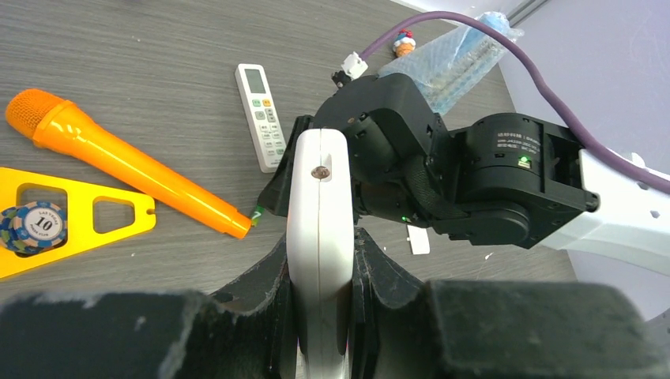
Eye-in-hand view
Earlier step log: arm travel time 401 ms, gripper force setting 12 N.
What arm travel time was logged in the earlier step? The logged arm travel time was 401 ms.
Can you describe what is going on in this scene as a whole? A black and white robot arm reaches over a grey wood-grain surface, with a purple cable running along it. Around it lie an orange toy microphone, a yellow frame-like piece, a blue and white chip, a white remote control and a clear plastic packet. Part of the camera-bearing gripper fills the bottom of the view.
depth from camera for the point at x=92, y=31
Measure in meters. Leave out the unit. 0.38
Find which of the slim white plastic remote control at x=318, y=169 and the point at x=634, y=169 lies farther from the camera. point at x=634, y=169
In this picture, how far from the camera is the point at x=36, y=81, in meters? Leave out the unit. 0.34
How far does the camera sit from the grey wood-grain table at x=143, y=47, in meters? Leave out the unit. 0.41
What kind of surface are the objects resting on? They are resting on a grey surface with a wood-grain pattern.
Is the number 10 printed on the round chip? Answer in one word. Yes
